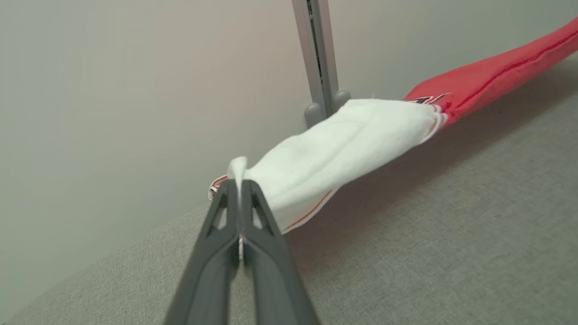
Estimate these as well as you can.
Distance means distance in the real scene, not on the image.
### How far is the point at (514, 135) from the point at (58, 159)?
I'd say 628 mm.

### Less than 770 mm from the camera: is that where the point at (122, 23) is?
yes

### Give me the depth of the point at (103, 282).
About 270 mm.

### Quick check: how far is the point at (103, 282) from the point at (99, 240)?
Straight line: 395 mm.

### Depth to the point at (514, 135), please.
Its depth is about 285 mm.

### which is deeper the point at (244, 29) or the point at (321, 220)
The point at (244, 29) lies farther out.

